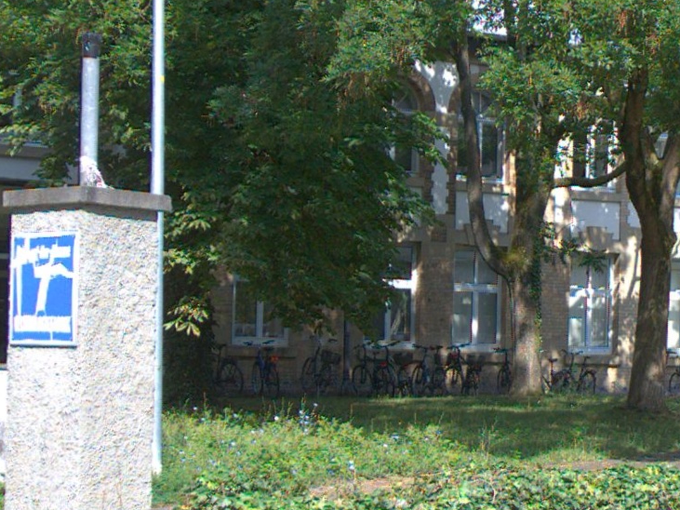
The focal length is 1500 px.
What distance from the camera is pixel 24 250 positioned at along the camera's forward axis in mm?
29871

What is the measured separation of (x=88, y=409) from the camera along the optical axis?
7316mm

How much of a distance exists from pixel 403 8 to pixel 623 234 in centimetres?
2311

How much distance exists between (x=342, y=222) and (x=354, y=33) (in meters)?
5.87

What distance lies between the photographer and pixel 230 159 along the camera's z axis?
717 inches

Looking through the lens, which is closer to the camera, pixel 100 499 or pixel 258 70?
pixel 100 499

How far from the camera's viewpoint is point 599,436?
16.5 m

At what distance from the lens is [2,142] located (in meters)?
30.8

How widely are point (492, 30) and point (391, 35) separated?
98 centimetres

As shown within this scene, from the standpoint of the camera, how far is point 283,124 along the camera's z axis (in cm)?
1891

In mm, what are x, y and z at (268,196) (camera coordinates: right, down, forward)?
(-821, -650, 17861)

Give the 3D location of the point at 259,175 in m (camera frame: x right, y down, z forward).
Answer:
(-0.94, -0.88, 17.93)

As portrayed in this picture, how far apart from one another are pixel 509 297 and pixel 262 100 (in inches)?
637

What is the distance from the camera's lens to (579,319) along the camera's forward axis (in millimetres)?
35536

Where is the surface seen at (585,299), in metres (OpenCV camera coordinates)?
(5.87, 1.00, 35.57)

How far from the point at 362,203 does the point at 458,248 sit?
14.8 metres

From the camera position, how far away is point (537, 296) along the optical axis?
91.7 feet

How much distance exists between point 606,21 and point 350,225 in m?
7.36

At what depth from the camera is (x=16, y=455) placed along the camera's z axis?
11.2 meters
